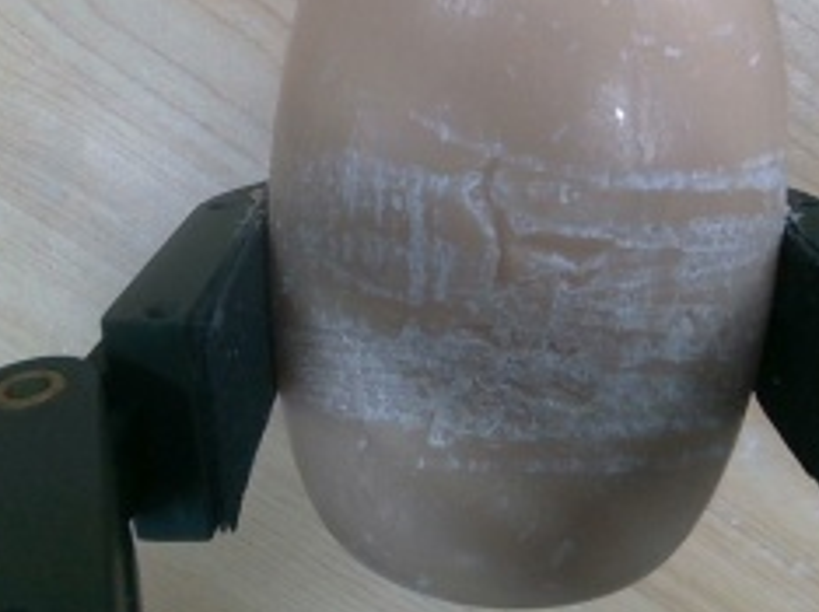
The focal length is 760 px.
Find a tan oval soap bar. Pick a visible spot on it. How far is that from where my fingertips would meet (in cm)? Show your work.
Where the fingertips would meet: at (524, 257), depth ≈ 11.2 cm
Tan oval soap bar: at (530, 166), depth ≈ 6.6 cm
Forward = object depth - fingertip depth = 6.6 - 11.2 = -4.6 cm
Right of the fingertips ≈ -0.3 cm
Down from the fingertips ≈ -1.1 cm
Distance = √(forward² + right² + down²) = √((-4.6)² + (-0.3)² + (-1.1)²) = 4.7 cm
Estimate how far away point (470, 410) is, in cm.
7.4
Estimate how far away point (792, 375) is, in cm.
8.2
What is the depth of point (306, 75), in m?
0.074
